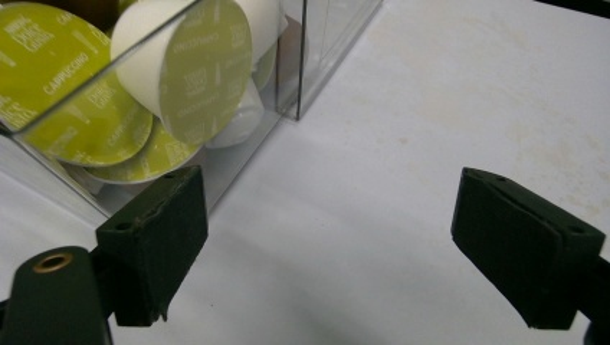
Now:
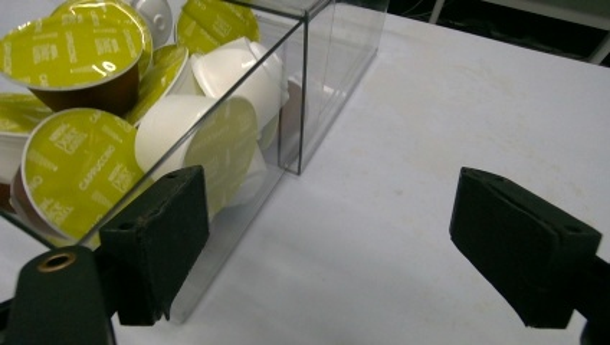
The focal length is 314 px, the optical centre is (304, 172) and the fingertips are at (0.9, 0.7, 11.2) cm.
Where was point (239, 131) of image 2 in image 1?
[231, 46]
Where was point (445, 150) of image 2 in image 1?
[453, 101]
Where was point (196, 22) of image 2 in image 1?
out of view
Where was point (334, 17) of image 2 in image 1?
out of view
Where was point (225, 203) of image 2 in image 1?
[215, 131]
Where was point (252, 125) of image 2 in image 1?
[246, 44]
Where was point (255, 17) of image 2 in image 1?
out of view
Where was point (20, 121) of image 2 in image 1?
out of view
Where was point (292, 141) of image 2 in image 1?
[291, 86]
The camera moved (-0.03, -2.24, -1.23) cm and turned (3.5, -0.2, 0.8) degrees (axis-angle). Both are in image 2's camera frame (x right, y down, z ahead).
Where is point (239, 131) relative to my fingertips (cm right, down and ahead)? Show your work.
Same point in image 1: (231, 46)
Lens distortion: small
Without the rotation = (231, 46) rotated by (-3.5, 0.2, -0.8) degrees = (232, 69)
Shift in y = 69 - 131 = -62 px
Pixels from centre = 69 - 172 = -103 px
Depth = (focal length * move down - pixels from centre * move ahead) / shift = (314 * (-2.24) - (-103) * (-1.23)) / (-62) = (-703.36 - 126.69) / (-62) = -830.05 / (-62) = 13.4 cm
Right of the camera = (x - centre x) * depth / focal length = (239 - 304) * 13.4 / 314 = -2.8 cm
Down from the camera = (y - centre y) * depth / focal length = (131 - 172) * 13.4 / 314 = -1.7 cm
From the fingertips = (right, down, depth) - fingertips = (-2.8, -1.7, 13.4) - (0.9, 0.7, 11.2) = (-3.7, -2.4, 2.2) cm
Would closing now pinch that exact spot? no
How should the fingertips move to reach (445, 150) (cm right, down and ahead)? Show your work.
Same point in image 1: (453, 101)
Lens distortion: small
Without the rotation = (453, 101) rotated by (-3.5, 0.2, -0.8) degrees = (452, 119)
Shift in y = 119 - 150 = -31 px
Pixels from centre = 119 - 172 = -53 px
Depth = (focal length * move down - pixels from centre * move ahead) / shift = (314 * (-2.24) - (-53) * (-1.23)) / (-31) = (-703.36 - 65.19) / (-31) = -768.55 / (-31) = 24.8 cm
Right of the camera = (x - centre x) * depth / focal length = (445 - 304) * 24.8 / 314 = 11.1 cm
Down from the camera = (y - centre y) * depth / focal length = (150 - 172) * 24.8 / 314 = -1.7 cm
From the fingertips = (right, down, depth) - fingertips = (11.1, -1.7, 24.8) - (0.9, 0.7, 11.2) = (10.2, -2.4, 13.6) cm
Would closing now pinch that exact spot? no
